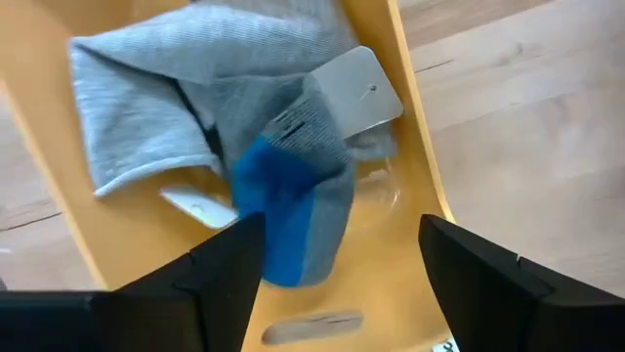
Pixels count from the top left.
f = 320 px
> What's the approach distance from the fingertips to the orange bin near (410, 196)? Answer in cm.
roughly 6.0 cm
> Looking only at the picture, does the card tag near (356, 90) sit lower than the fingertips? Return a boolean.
false
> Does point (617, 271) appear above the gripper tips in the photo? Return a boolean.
false
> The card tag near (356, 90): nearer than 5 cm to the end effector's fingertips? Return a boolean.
false
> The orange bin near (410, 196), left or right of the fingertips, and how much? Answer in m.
0.041 m to the right
